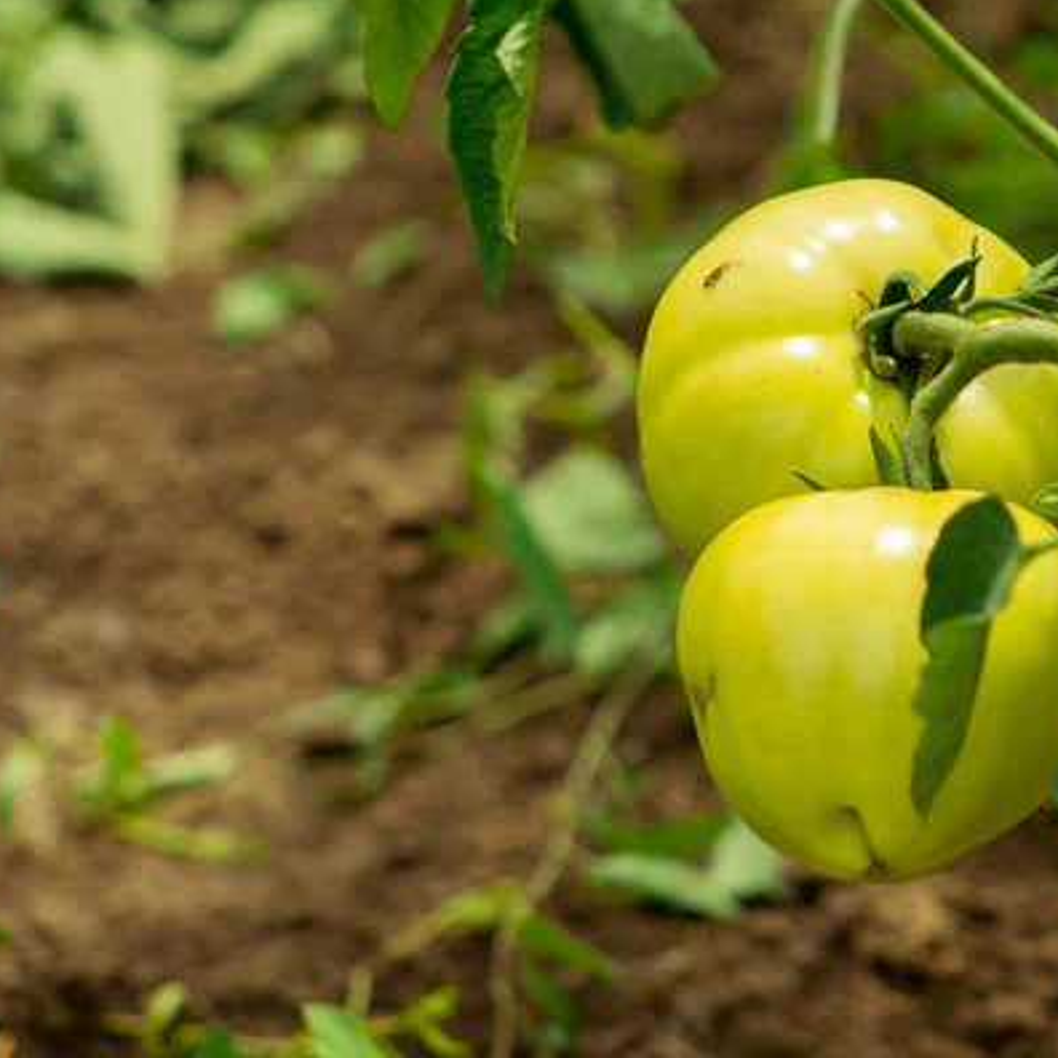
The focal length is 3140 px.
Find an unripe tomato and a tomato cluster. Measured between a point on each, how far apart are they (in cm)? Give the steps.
Unripe tomato: at (810, 372), depth ≈ 57.5 cm
Tomato cluster: at (858, 538), depth ≈ 52.3 cm
Gap across the image ≈ 3.1 cm
Depth gap = 57.5 − 52.3 = 5.2 cm
Distance = √(gap across the image² + depth gap²) = √(3.1² + 5.2²) = 6.1 cm
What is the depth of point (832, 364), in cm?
57.8
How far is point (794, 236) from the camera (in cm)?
58.9
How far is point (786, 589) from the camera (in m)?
0.52
